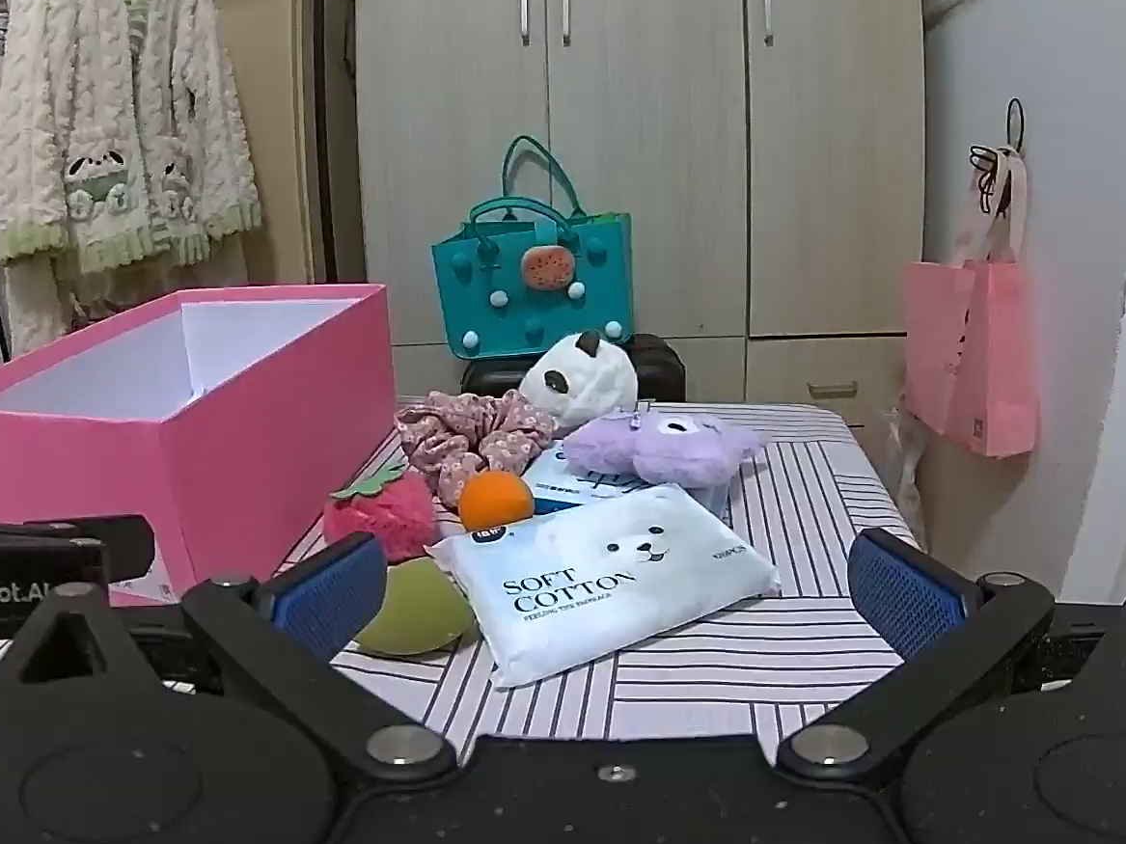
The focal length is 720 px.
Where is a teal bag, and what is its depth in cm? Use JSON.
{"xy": [515, 284], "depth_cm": 111.9}
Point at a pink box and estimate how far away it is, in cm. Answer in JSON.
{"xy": [215, 414], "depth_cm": 29.7}
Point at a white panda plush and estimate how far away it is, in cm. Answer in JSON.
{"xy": [585, 374], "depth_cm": 50.0}
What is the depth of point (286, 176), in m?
1.334
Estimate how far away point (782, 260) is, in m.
1.299
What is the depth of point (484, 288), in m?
1.118
